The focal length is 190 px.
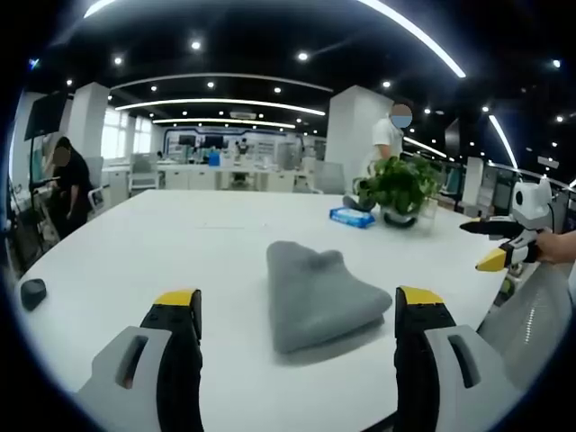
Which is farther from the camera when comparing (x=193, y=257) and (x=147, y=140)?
(x=147, y=140)

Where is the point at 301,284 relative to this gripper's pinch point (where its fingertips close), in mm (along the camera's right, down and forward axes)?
(11, 56, 132)

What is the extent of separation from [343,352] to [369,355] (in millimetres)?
35

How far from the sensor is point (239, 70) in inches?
116.13

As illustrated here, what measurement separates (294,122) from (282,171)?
3373 mm

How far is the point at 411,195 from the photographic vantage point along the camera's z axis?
627mm

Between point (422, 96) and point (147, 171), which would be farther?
point (422, 96)

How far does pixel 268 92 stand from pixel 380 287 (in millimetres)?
5184

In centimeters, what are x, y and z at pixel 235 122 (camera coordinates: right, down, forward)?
(-189.1, -271.6, 535.7)

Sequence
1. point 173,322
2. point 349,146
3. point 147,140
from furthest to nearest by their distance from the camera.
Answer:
1. point 147,140
2. point 349,146
3. point 173,322

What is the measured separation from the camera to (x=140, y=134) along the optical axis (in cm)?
418.7

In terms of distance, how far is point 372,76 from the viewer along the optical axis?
296.2cm

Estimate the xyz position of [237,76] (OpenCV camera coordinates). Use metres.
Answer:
(-1.293, -2.928, 3.341)

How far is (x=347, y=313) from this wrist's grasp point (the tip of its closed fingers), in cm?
14.1

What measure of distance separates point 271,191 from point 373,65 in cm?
299.3

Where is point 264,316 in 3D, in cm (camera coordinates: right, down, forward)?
(-4.5, 15.3, 24.2)

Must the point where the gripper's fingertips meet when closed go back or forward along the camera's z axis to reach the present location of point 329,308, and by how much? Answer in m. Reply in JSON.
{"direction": "forward", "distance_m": 0.102}

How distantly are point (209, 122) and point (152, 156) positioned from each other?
12.502 feet

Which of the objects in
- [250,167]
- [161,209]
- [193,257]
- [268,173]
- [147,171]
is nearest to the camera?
[193,257]

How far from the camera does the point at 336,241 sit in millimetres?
541

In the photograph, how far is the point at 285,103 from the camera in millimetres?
4962

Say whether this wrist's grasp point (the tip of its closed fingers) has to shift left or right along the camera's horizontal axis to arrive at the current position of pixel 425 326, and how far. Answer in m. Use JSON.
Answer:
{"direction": "right", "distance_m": 0.059}

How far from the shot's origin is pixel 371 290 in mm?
253

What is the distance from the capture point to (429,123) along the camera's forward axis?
447.6cm

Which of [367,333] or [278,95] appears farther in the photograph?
[278,95]

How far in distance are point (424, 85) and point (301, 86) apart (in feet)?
9.509

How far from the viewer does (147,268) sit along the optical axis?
0.921 ft
